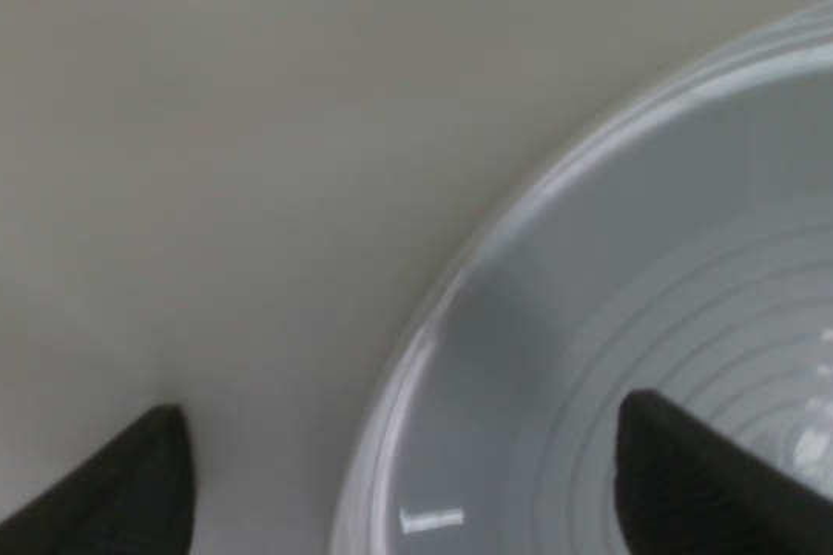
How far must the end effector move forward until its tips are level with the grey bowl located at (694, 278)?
about 22 millimeters
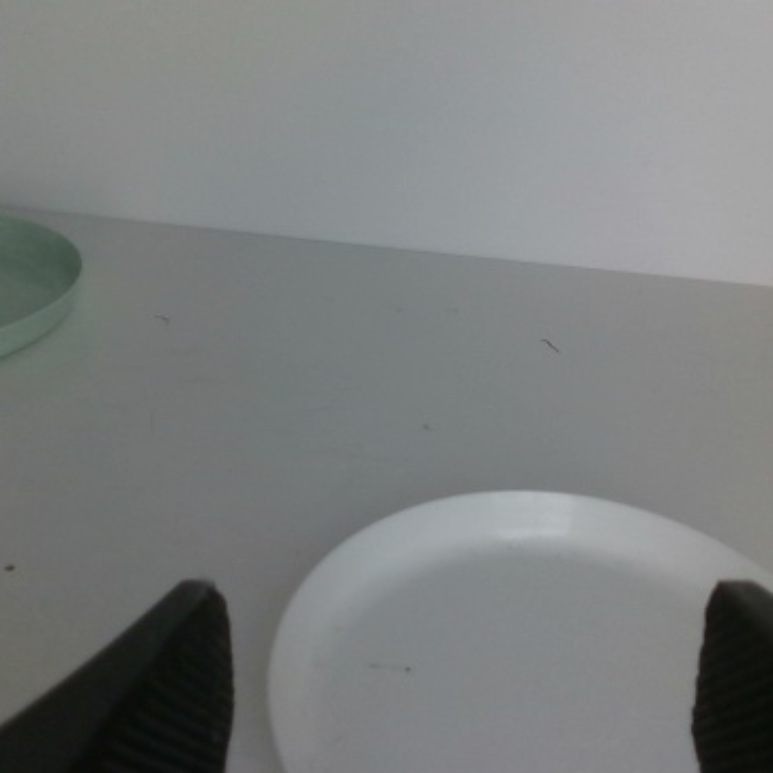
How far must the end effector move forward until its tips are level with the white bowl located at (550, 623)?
about 203 millimeters
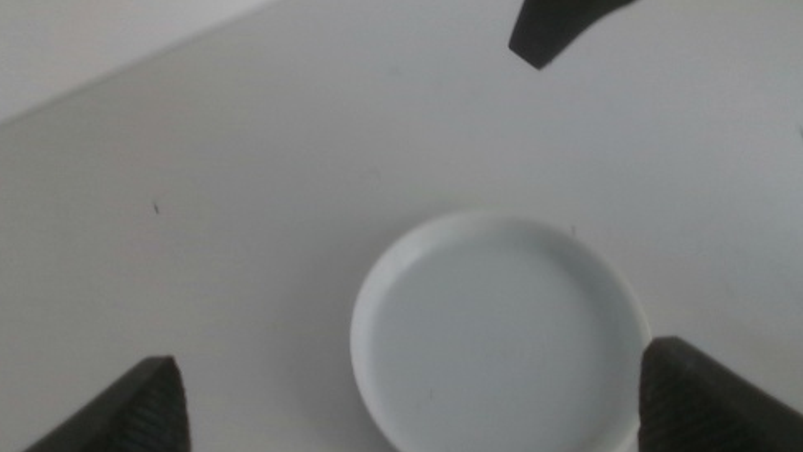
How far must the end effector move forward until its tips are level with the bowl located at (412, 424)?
about 282 millimeters
